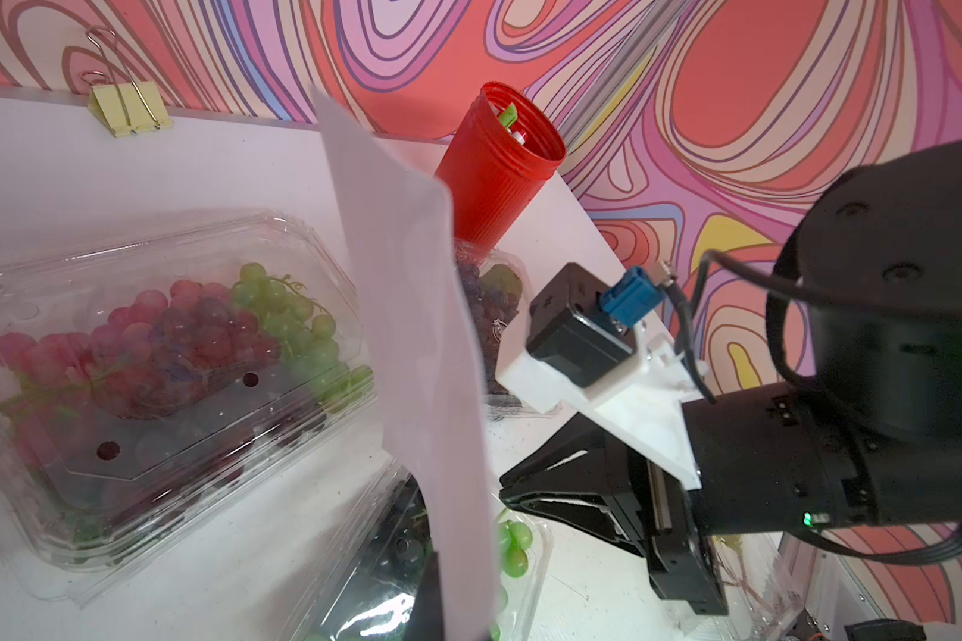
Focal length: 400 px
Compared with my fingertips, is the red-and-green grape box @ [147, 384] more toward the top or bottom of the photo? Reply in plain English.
The red-and-green grape box @ [147, 384] is closer to the top edge than the fingertips.
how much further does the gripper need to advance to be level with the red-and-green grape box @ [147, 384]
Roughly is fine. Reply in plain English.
It's 13 cm.
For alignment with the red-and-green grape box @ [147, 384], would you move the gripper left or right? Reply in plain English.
Left, that's it.
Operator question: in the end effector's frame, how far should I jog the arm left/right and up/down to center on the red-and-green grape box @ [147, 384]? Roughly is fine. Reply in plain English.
Move the gripper 16 cm left and 3 cm down.
